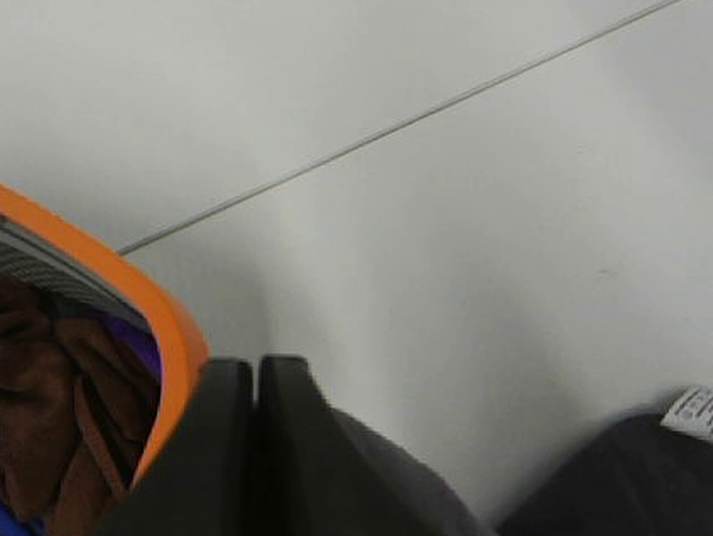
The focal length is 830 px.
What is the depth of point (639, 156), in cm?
44.5
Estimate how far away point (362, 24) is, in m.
0.528
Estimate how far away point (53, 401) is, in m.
0.399
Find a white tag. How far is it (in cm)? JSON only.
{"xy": [710, 415], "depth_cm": 38.6}
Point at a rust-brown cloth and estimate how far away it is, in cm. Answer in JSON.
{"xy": [68, 396], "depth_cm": 39.9}
